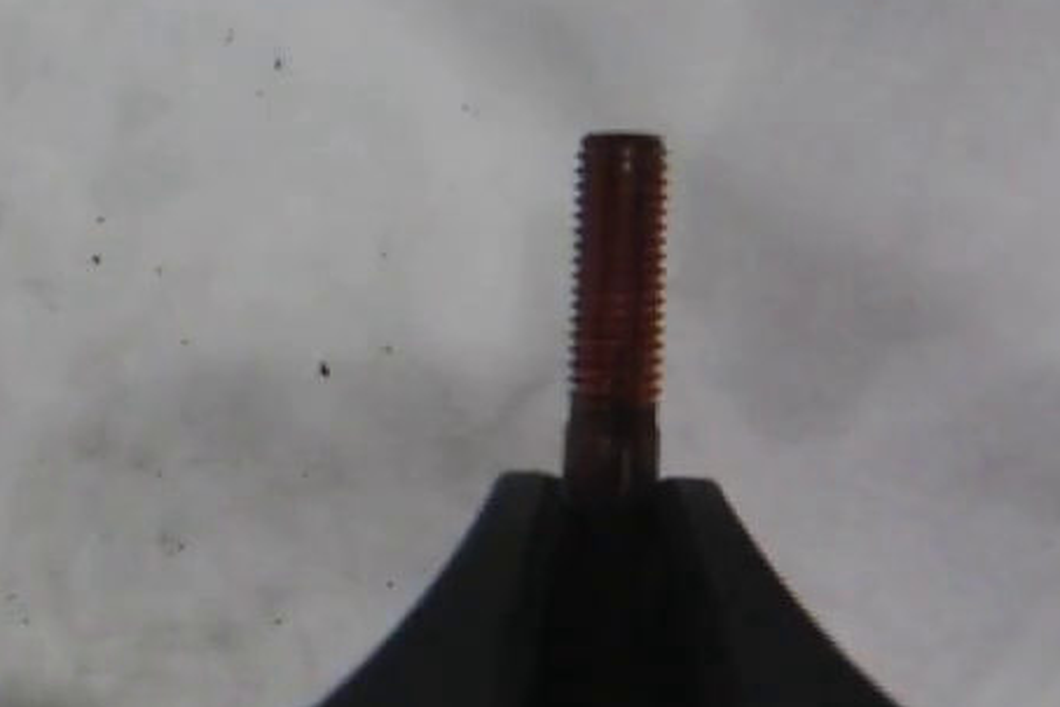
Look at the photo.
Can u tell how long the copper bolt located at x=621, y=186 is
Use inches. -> Maybe 1.3 inches.
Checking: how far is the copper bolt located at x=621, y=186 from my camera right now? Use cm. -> It's 10.9 centimeters away.
